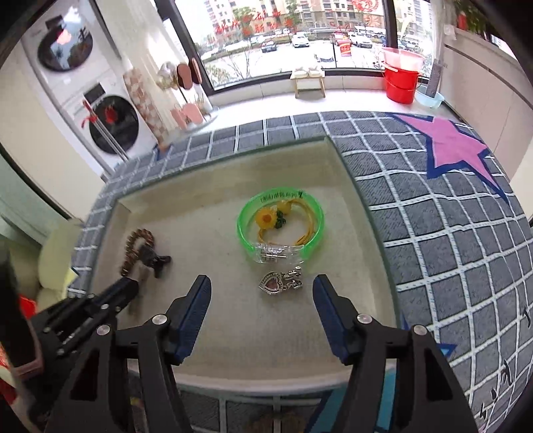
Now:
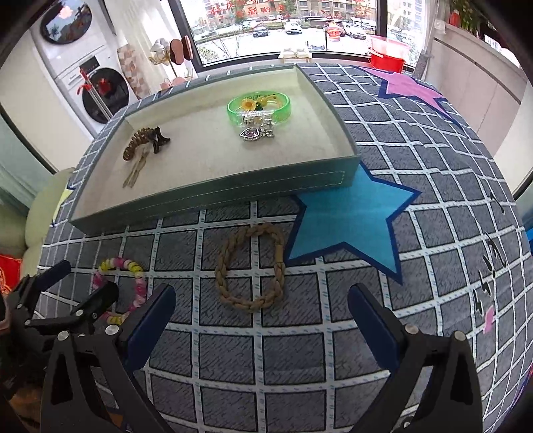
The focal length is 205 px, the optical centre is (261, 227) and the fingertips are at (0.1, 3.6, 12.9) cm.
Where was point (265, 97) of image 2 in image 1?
[288, 198]
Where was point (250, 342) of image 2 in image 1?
out of view
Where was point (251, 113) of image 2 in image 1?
[271, 246]
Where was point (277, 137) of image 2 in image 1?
[307, 287]
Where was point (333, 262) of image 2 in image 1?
out of view
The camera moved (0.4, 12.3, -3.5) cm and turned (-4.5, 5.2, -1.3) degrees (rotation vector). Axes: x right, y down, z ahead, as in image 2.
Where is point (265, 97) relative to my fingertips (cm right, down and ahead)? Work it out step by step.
Same point in image 1: (288, 198)
Lens distortion: too large to triangulate
Depth ≈ 22.0 cm
Right of the camera ≈ 0.6 cm
Down from the camera ≈ -16.4 cm
From the fingertips = (right, down, depth) − fingertips = (0.6, -16.4, 22.0) − (0.1, 3.6, 12.9) = (0.5, -20.0, 9.1) cm
Between the fingers? no
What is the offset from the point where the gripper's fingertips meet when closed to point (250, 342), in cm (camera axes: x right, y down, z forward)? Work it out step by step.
Same point in image 1: out of view, so can't triangulate
Depth ≈ 11.4 cm
Right of the camera ≈ -0.7 cm
Down from the camera ≈ 7.2 cm
From the fingertips = (right, down, depth) − fingertips = (-0.7, 7.2, 11.4) − (0.1, 3.6, 12.9) = (-0.8, 3.6, -1.5) cm
Between the fingers? no
